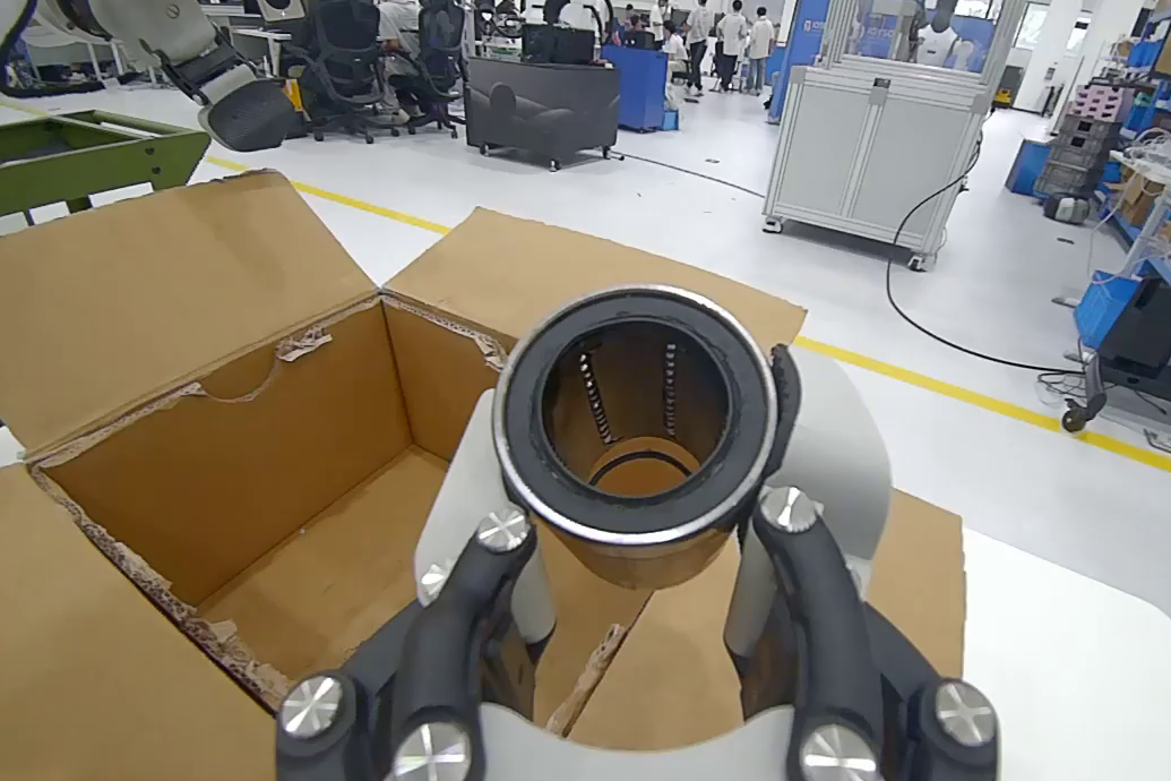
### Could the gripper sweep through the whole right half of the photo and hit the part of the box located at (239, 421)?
No.

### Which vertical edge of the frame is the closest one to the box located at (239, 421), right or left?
Left.

